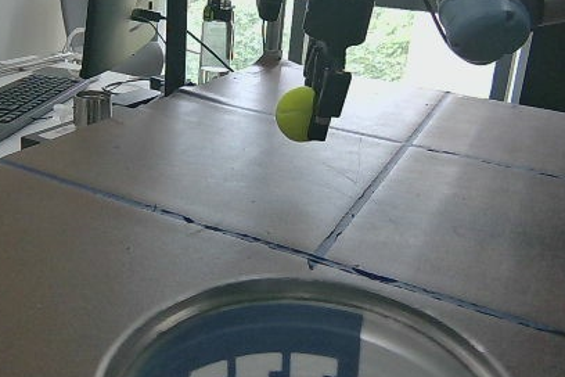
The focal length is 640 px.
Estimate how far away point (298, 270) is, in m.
0.57
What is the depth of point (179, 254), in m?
0.58
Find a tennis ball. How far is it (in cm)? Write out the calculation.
Pixel: (295, 104)
Opposite edges: (288, 138), (298, 87)
Span in pixels = sqrt((298 - 288)^2 + (138 - 87)^2) = 52 px
Physical span: about 5.6 cm
Depth = focal length * physical span / span in pixels = 640 * 5.6 / 52 = 68.9 cm
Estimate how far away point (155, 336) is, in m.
0.47
